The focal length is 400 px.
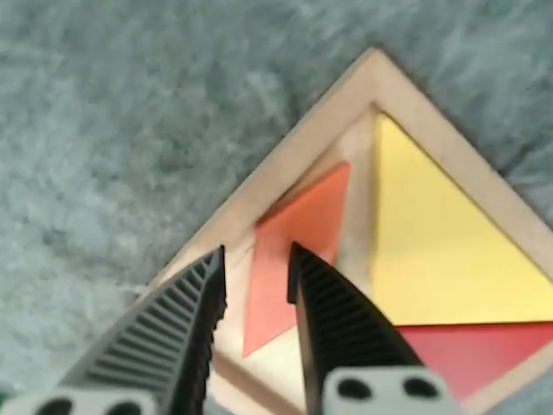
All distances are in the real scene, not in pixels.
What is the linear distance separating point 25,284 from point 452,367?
5.99 inches

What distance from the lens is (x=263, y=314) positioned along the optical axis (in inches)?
5.44

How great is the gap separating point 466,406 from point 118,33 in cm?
17.2

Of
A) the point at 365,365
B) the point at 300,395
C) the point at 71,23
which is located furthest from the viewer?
the point at 300,395

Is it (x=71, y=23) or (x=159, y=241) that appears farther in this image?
(x=159, y=241)

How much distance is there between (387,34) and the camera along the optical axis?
11.2 cm

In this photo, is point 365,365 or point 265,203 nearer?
point 365,365

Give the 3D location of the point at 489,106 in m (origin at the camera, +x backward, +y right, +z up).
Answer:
(-0.120, 0.063, 0.030)

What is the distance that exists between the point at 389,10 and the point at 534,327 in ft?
0.370

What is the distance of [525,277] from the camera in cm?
13.2

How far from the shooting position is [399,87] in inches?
4.30

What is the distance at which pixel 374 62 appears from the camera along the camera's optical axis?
0.107 m

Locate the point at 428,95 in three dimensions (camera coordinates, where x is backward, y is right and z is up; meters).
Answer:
(-0.119, 0.044, 0.033)

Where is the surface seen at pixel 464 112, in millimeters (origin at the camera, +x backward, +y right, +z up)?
(-121, 56, 28)

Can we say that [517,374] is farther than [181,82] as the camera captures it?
Yes

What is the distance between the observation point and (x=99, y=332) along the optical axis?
0.488ft

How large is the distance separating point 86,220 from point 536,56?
144 millimetres

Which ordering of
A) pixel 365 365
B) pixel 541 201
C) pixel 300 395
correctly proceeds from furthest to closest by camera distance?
pixel 300 395 → pixel 541 201 → pixel 365 365

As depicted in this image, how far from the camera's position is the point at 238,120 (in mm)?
120

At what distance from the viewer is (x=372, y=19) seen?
0.361ft

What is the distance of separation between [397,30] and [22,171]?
0.390 ft

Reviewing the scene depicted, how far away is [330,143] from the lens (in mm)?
115
